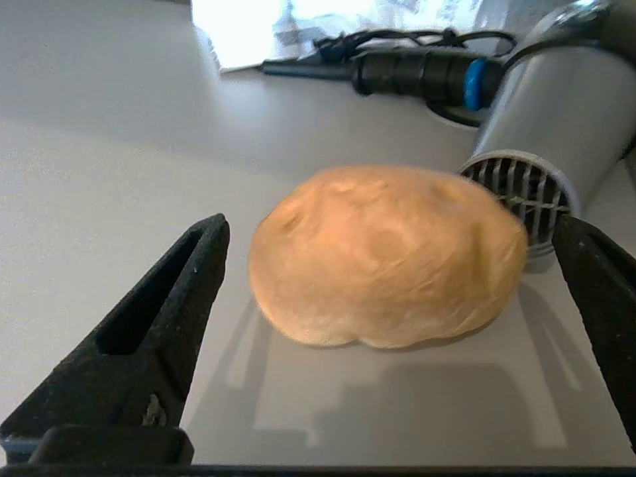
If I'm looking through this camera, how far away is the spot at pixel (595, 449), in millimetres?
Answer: 123 mm.
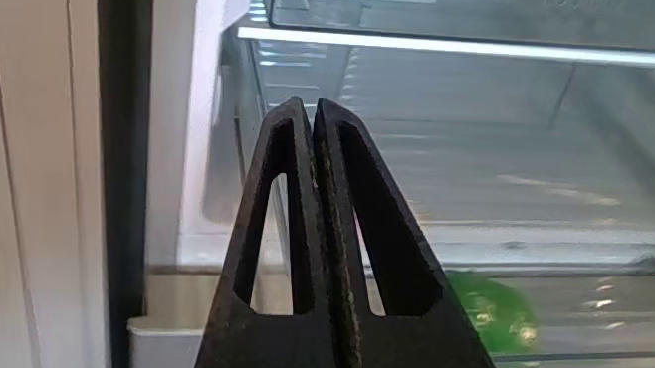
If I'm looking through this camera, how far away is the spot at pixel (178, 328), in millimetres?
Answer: 548 mm.
